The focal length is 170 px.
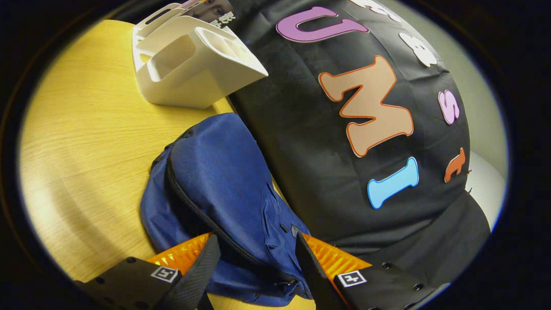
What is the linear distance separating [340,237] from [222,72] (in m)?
0.805

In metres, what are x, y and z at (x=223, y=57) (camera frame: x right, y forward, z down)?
(-0.062, 0.163, -0.140)

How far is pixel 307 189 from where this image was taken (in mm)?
591

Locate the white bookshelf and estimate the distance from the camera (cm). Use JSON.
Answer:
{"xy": [193, 60], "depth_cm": 14.7}

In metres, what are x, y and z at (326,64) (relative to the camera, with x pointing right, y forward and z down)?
(0.177, 0.461, -0.355)

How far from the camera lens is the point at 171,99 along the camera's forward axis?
200mm

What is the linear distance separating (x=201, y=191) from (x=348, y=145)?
20.68 inches

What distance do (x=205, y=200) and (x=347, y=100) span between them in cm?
52.9

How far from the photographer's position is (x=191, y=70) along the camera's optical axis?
0.162 m

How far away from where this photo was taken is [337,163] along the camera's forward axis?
554 mm

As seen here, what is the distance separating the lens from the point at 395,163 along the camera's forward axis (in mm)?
520

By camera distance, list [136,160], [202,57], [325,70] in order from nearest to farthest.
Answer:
1. [136,160]
2. [202,57]
3. [325,70]

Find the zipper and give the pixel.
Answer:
[203, 218]

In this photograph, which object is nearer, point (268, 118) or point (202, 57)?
point (202, 57)

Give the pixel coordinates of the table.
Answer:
[85,147]

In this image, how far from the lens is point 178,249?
0.082 m

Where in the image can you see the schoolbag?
[223, 193]

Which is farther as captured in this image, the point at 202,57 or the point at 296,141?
the point at 296,141

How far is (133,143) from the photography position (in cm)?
12.9

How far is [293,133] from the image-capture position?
55.3cm

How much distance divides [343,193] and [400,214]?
37.7 cm
